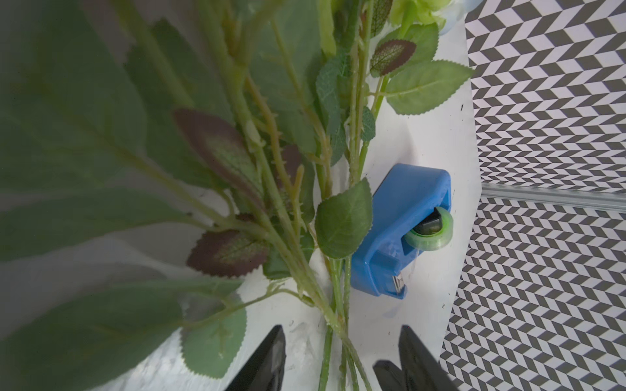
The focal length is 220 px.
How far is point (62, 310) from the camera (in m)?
0.064
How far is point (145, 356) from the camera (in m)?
0.084
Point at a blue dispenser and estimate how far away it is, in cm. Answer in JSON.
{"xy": [414, 189], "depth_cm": 18.4}
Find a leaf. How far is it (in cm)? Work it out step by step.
Location: (427, 83)
Endpoints: (416, 64), (441, 103)
Apparent span = sqrt((441 - 416)^2 + (103 - 64)^2) = 46 px
True span ≈ 3.0 cm
Depth = focal length * true span / apparent span = 220 * 3.0 / 46 = 14.3 cm
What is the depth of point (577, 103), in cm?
34.0
